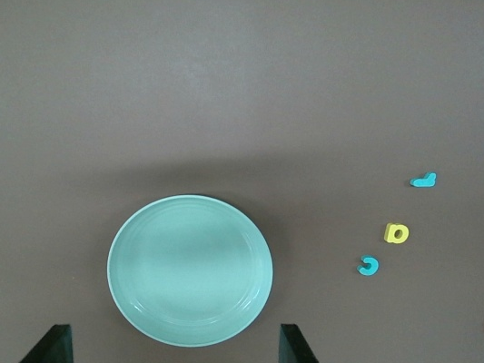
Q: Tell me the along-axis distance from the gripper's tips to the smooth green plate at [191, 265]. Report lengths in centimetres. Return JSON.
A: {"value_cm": 27.2}
